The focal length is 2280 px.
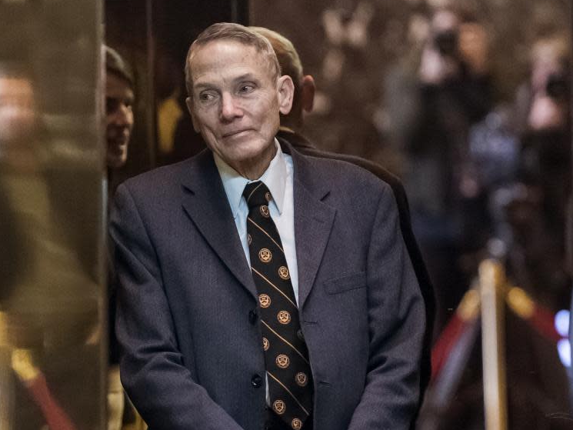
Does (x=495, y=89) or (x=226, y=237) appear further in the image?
(x=495, y=89)

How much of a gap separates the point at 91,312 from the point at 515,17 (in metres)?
1.34

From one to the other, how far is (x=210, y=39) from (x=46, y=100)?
32.5 inches

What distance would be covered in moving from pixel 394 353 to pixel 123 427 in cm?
121

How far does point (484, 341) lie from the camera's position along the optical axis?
6065 mm

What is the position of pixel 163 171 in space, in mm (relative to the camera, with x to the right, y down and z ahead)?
(-284, -101, 5267)

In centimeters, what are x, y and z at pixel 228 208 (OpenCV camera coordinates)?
(-13, -1, 512)

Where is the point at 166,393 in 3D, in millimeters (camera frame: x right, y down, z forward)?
(-248, 369, 4711)

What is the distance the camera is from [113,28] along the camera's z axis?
5.88 m

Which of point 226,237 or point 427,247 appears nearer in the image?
point 226,237

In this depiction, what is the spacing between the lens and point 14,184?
226 inches

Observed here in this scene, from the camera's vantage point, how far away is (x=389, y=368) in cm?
496

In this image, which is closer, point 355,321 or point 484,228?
point 355,321

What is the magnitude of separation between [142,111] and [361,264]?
1.03 meters

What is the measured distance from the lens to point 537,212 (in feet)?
19.6

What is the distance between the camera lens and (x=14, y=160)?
573 cm

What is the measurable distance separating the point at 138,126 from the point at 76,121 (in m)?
0.26

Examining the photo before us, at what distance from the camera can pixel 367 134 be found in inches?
238

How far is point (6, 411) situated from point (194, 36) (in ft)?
3.54

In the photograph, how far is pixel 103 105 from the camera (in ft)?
19.0

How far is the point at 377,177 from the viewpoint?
5.74 meters
